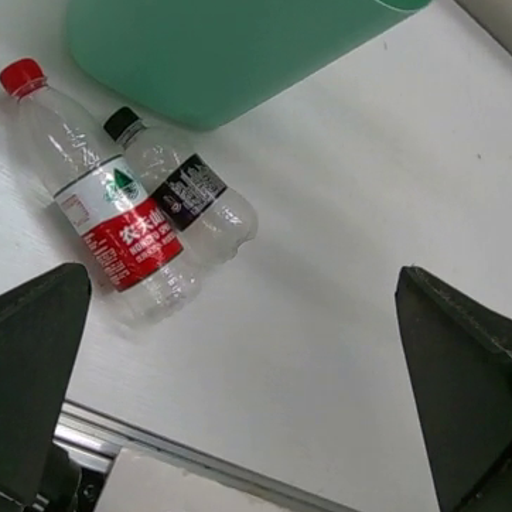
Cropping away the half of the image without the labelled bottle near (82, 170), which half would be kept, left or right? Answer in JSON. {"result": "left"}
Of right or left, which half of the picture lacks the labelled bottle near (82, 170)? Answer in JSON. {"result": "right"}
